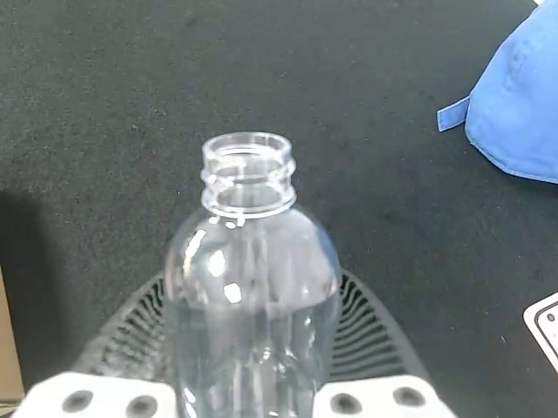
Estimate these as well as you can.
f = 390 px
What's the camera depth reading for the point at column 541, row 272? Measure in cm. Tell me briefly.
Depth: 26.0 cm.
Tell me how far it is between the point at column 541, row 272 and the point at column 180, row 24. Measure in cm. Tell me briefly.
Close to 33.2 cm.
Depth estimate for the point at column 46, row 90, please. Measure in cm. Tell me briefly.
About 30.3 cm from the camera.
